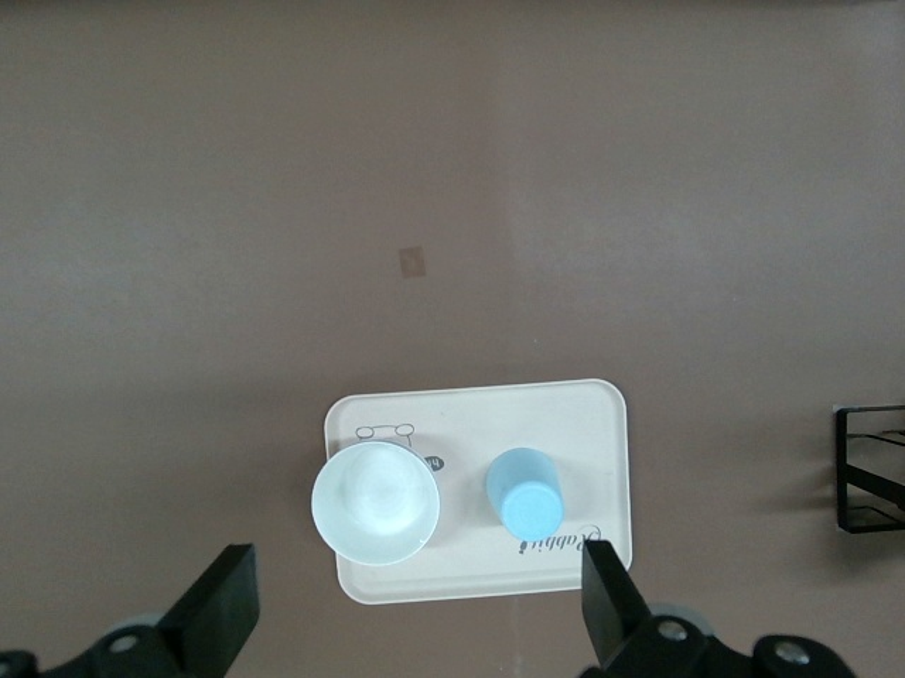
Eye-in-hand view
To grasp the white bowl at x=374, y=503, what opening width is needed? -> 119 mm
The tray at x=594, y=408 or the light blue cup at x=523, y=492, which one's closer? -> the light blue cup
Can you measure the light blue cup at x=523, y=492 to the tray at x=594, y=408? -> 133 mm
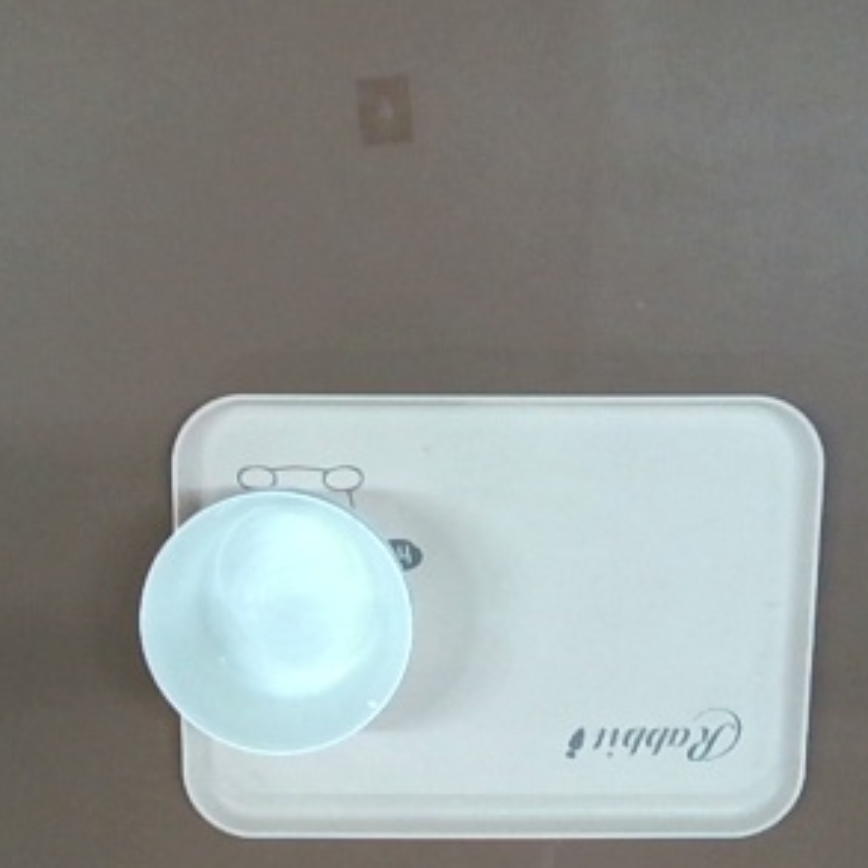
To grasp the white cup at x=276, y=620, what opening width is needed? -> 118 mm
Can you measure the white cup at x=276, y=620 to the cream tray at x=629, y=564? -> 171 mm
